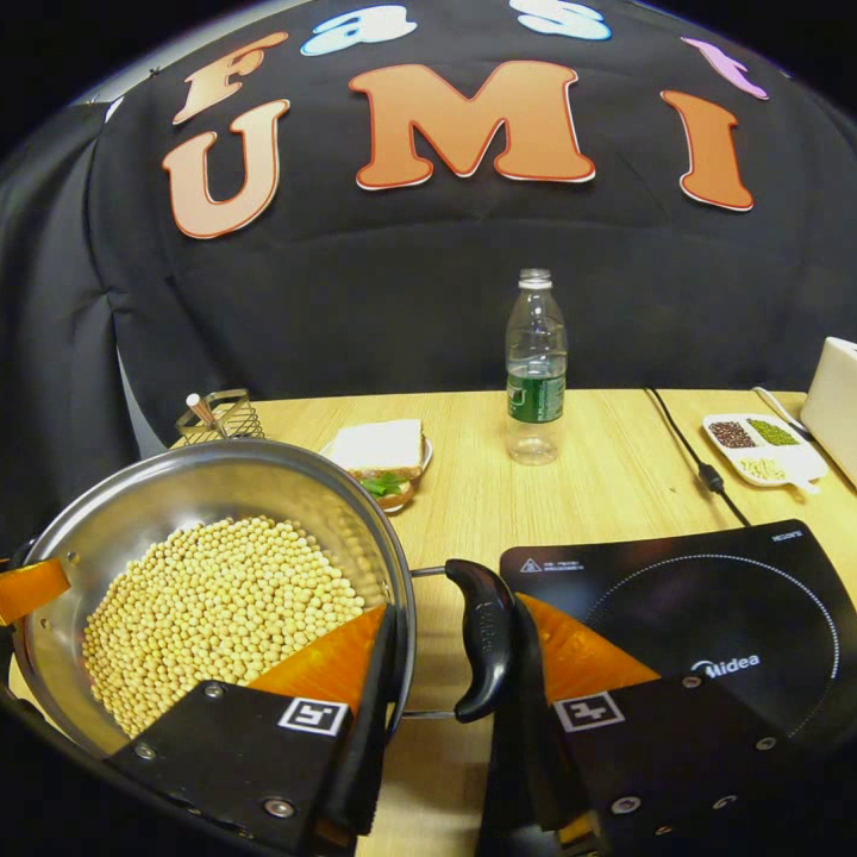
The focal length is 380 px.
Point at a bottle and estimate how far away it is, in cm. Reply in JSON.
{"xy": [535, 325], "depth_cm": 34.4}
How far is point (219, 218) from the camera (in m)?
0.480
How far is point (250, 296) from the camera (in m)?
0.585
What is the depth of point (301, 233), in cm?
51.1
